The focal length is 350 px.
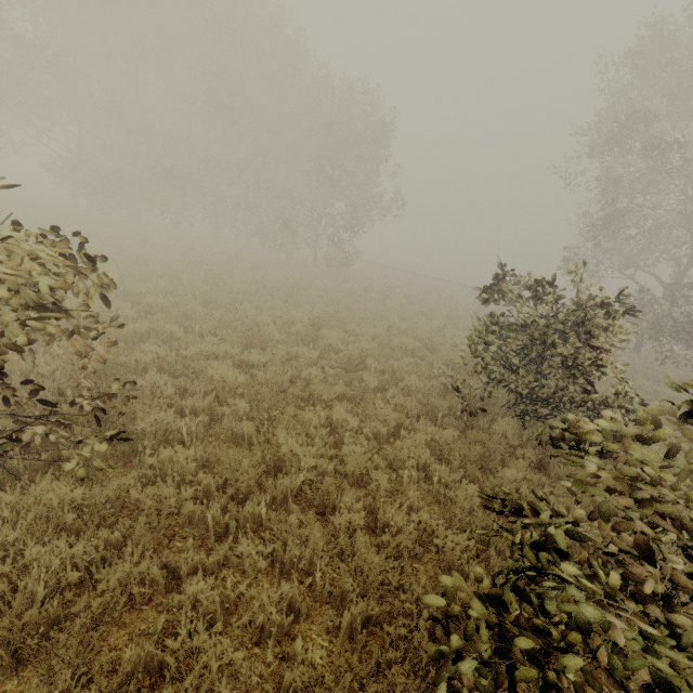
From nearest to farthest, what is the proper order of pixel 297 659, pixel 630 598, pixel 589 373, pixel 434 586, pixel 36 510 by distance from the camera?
pixel 630 598, pixel 297 659, pixel 36 510, pixel 434 586, pixel 589 373

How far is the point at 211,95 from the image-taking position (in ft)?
63.6

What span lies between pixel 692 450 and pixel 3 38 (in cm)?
3068

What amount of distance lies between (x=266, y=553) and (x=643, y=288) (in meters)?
19.7

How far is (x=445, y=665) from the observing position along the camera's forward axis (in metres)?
2.80

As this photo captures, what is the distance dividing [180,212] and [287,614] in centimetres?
2638

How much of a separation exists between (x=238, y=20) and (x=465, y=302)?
2299cm

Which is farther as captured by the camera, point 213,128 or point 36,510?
point 213,128

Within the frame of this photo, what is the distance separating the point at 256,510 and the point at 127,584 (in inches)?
51.4

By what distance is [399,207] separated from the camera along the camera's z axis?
25.0 meters

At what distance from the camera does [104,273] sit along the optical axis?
4.17 meters

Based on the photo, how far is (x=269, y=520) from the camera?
425 centimetres

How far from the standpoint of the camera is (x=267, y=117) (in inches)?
833

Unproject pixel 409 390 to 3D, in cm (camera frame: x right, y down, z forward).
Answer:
(149, 103, 815)

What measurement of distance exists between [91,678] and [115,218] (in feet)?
98.6

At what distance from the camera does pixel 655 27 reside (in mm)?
16094

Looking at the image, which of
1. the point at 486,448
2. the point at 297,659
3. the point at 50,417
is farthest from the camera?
the point at 486,448

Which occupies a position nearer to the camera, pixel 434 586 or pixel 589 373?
pixel 434 586

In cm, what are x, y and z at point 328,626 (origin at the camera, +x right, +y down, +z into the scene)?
(-17, 259, 321)

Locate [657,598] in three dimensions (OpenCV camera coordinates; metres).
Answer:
(1.97, 1.60, 2.20)

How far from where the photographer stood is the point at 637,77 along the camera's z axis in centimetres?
1603

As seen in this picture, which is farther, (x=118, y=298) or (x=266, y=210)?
(x=266, y=210)

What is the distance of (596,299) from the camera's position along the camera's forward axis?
6156 mm
